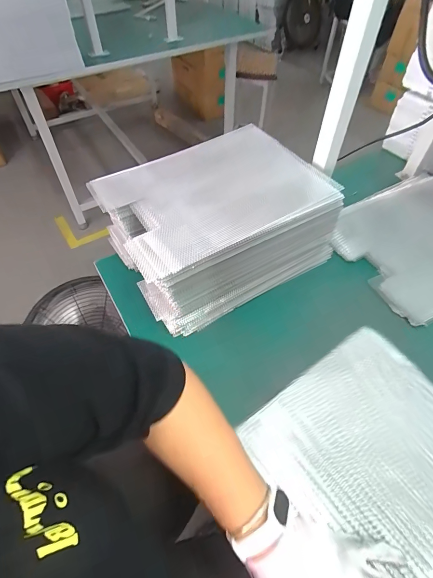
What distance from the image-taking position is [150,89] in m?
2.44

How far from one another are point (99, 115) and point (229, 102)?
0.99m

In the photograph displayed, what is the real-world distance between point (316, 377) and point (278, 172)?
13.43 inches

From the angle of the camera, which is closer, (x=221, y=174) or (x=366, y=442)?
(x=366, y=442)

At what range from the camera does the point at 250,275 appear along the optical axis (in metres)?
0.55

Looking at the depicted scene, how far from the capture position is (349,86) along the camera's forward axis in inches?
20.04

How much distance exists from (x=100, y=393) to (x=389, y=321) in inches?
19.20

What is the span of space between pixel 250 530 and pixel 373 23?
2.044 ft

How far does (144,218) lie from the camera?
0.51 m

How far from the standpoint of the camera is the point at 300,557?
339mm

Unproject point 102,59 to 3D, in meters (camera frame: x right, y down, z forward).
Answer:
(-0.417, -0.840, 1.223)

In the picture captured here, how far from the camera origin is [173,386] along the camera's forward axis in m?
0.34

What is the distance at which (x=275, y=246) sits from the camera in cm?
52.8

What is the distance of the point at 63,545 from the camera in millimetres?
219

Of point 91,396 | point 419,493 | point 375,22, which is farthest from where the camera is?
point 375,22

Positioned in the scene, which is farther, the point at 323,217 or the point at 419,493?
the point at 323,217

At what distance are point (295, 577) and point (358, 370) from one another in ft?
0.85

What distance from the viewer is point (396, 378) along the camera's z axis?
475mm

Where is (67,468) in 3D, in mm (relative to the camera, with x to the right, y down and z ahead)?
(-124, 150, 279)

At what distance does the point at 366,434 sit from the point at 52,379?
1.288ft

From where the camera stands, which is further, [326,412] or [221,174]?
[221,174]

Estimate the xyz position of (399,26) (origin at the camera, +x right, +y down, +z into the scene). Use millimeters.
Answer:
(1136, -1630, 2076)

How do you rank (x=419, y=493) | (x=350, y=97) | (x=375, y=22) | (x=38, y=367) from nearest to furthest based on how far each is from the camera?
(x=38, y=367), (x=419, y=493), (x=375, y=22), (x=350, y=97)
